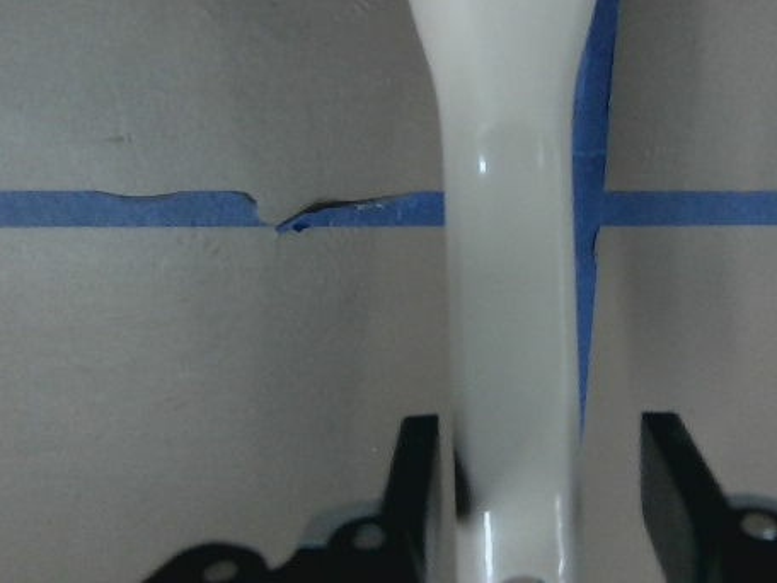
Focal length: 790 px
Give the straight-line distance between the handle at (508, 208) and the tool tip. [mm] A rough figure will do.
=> 59
